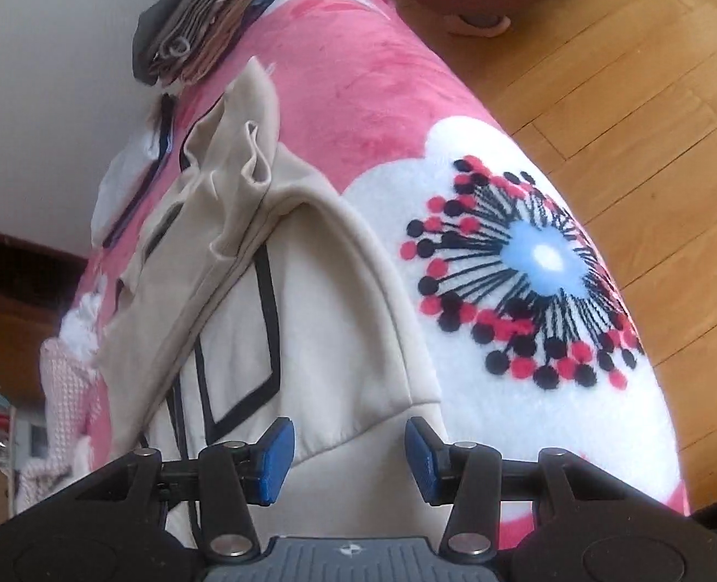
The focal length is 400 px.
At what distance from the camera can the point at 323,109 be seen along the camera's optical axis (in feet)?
0.965

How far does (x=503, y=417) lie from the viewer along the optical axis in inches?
6.30

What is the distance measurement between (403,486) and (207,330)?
0.226m

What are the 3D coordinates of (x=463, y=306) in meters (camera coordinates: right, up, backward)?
(0.049, -0.007, -0.186)

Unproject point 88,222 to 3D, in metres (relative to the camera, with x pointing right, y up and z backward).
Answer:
(-1.387, 0.387, -1.763)

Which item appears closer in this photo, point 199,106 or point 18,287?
point 199,106

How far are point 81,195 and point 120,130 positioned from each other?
428 millimetres

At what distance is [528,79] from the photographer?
29.77 inches

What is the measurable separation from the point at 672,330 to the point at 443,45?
3.022 feet

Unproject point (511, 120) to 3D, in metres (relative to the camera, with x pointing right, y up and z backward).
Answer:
(0.318, 0.363, -0.764)

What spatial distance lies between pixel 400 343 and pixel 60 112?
6.026 feet

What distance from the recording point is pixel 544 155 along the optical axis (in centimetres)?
69.1

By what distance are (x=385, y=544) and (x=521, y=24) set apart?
1112 mm

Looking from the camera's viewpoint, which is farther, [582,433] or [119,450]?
[119,450]

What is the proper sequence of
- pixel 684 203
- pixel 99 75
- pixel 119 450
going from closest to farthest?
pixel 119 450 → pixel 684 203 → pixel 99 75

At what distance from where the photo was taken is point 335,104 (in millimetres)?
287

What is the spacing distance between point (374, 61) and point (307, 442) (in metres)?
0.277

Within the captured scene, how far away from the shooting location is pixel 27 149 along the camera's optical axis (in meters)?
1.293

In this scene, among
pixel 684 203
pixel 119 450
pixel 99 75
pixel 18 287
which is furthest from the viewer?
pixel 18 287

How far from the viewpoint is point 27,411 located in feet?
5.355

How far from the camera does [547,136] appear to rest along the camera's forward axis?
69.6 cm

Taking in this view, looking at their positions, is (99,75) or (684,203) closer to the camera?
(684,203)

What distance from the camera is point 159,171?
65.1 cm
